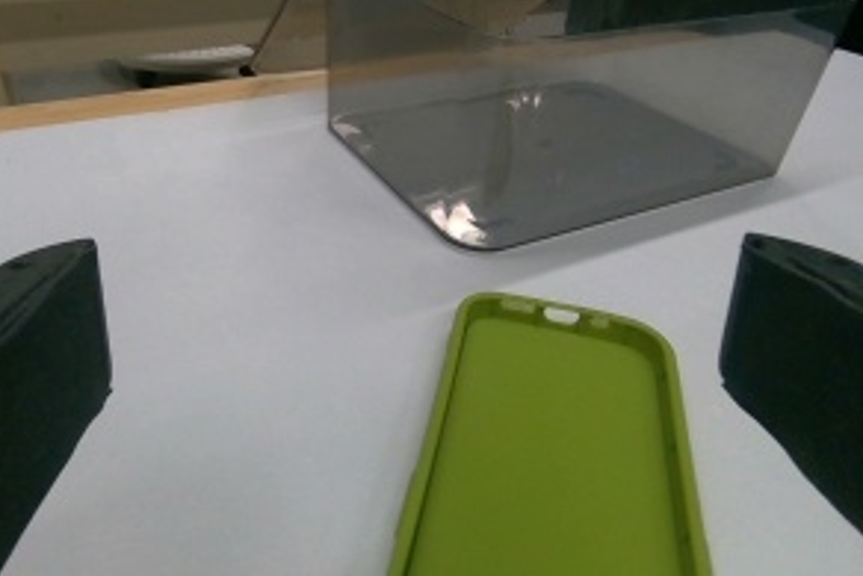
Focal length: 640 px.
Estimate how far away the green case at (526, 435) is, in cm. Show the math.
Actual span ≈ 7.9 cm
Edge pixels: (427, 435), (684, 435)
Span in the image = 684 - 427 = 257 px
Depth = focal length * actual span / span in the image = 640 * 7.9 / 257 = 19.7 cm
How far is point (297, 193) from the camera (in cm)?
32.7
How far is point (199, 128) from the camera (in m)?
0.391
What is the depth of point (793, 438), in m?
0.078
